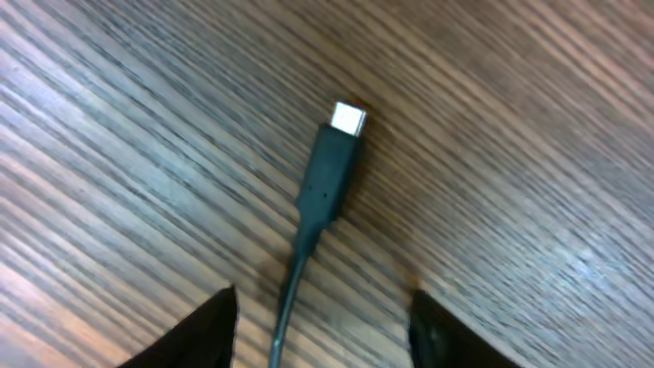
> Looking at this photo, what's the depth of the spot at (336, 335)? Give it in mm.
It's about 105 millimetres away.
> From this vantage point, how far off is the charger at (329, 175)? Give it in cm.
8.3 centimetres from the camera.
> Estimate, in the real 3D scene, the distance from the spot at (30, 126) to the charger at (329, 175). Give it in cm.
Looks like 9.4 centimetres.
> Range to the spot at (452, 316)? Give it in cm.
About 7.4 centimetres from the camera.
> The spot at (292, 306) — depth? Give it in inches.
Roughly 4.1 inches from the viewpoint.
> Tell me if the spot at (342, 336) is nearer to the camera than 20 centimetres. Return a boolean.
true
